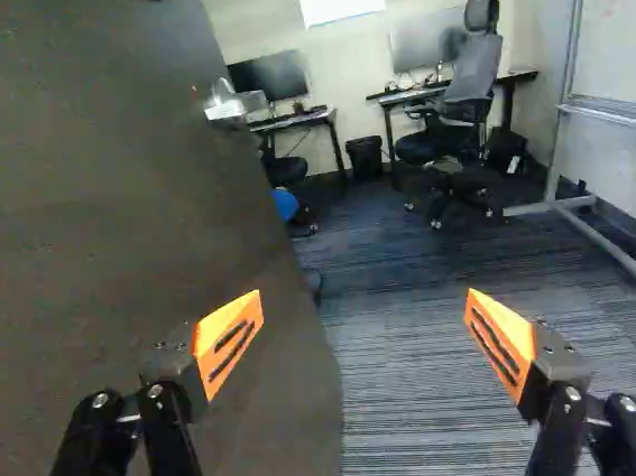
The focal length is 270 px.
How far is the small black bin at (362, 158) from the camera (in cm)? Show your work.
True size ≈ 30.0 cm
Edge pixels: (351, 161), (380, 155)
Size in the image = sqrt((380 - 351)^2 + (161 - 155)^2) = 30 px
Depth = focal length * true size / size in the image = 270 * 30.0 / 30 = 270.0 cm
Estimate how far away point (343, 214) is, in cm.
226.1
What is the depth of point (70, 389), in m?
0.162
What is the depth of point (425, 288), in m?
1.368
